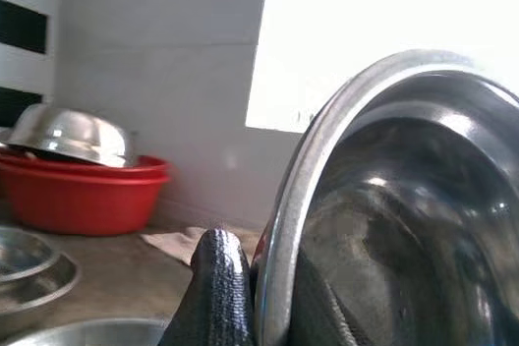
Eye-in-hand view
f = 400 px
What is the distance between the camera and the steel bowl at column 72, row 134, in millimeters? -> 584mm
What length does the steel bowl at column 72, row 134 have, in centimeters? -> 17.4cm
